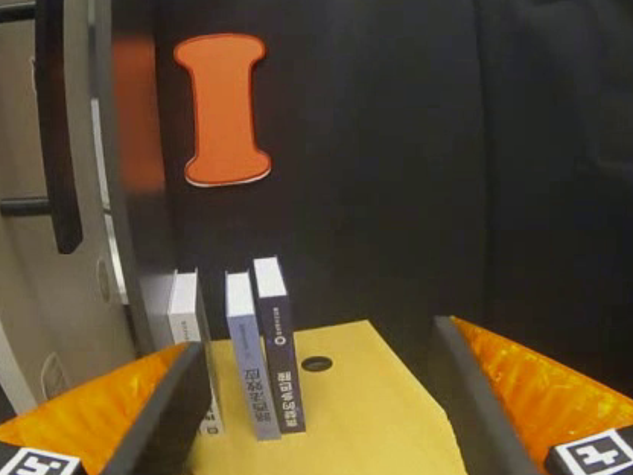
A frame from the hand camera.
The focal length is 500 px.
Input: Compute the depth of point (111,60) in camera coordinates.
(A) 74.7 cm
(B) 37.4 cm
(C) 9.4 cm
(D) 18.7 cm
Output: B
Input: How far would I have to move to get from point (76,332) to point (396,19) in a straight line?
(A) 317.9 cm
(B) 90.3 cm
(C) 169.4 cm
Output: B
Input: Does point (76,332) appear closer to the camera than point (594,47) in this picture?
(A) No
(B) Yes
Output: B
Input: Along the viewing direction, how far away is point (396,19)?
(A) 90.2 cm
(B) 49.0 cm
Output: A
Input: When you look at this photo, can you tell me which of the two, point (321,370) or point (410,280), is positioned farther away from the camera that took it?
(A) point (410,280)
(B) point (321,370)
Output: A
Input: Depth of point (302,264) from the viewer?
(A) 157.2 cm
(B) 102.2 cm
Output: B
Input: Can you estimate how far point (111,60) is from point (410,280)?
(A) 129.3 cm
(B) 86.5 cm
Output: B
